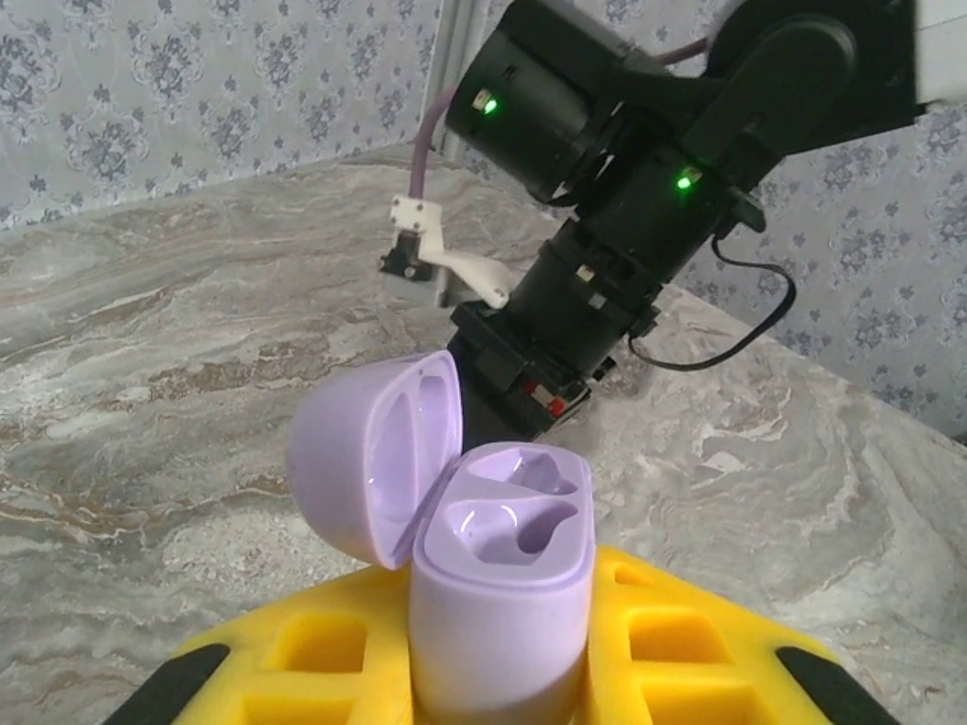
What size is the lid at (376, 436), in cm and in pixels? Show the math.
Actual size ~ 2.7 cm
Opposite edges: (325, 539), (416, 357)
Size in pixels = sqrt((416 - 325)**2 + (539 - 357)**2) = 203 px
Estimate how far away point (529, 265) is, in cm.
60.0
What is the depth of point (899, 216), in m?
0.575
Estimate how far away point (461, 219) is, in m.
0.635
